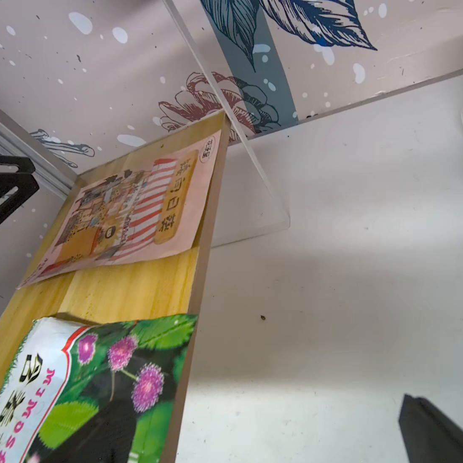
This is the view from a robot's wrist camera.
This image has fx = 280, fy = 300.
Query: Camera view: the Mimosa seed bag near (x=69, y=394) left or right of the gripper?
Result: Left.
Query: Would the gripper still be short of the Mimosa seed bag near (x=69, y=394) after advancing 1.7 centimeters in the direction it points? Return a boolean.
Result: True
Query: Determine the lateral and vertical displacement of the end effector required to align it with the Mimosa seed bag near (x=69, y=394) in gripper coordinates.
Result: Left: 10.7 centimeters, down: 4.6 centimeters.
